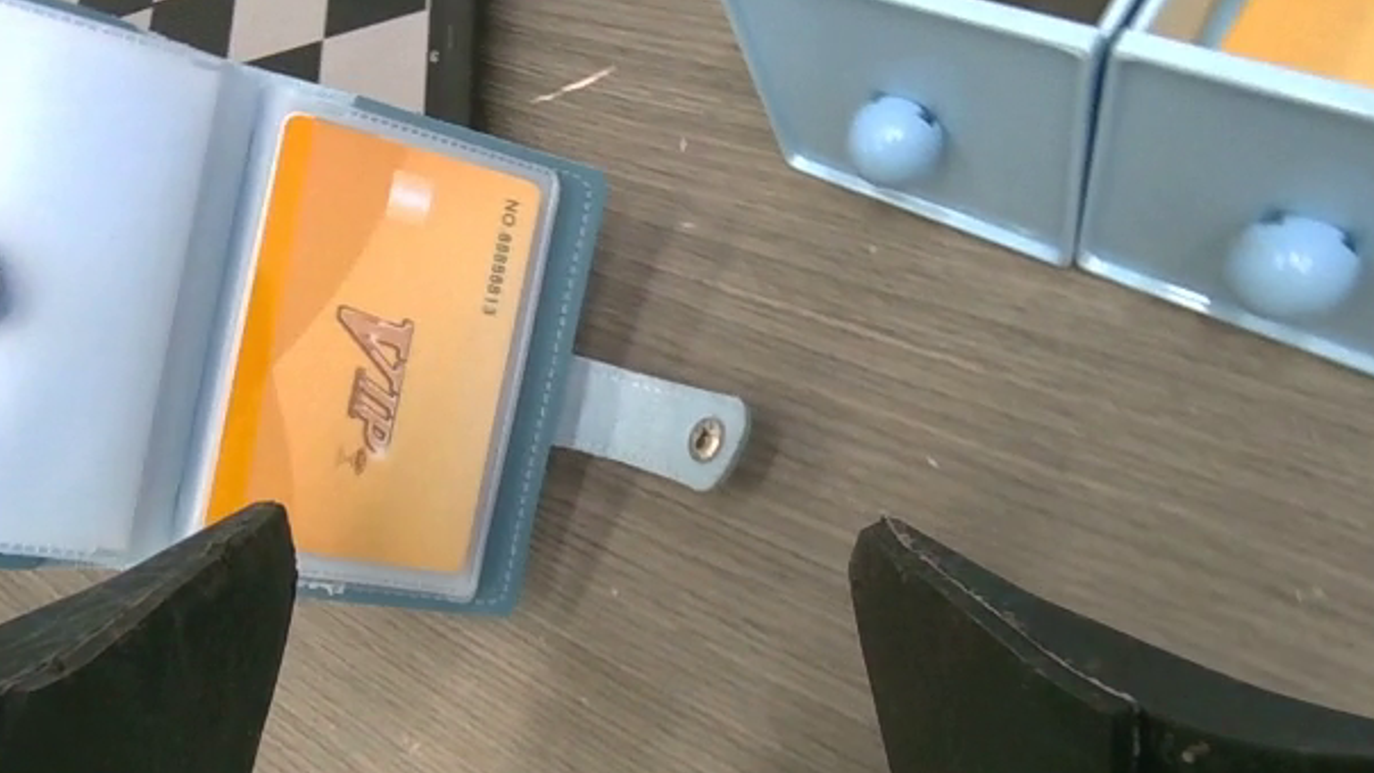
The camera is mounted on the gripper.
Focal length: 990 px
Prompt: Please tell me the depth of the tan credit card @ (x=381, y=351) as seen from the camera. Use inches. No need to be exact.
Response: 8 in from the camera.

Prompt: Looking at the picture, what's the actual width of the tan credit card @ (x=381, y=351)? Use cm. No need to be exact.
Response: The tan credit card @ (x=381, y=351): about 6 cm.

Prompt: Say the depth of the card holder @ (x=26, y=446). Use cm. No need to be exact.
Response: 17 cm.

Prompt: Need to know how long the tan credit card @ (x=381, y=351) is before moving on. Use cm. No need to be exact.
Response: Somewhere around 8 cm.

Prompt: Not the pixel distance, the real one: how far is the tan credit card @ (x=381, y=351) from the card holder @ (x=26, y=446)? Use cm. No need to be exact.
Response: Roughly 7 cm in a straight line.

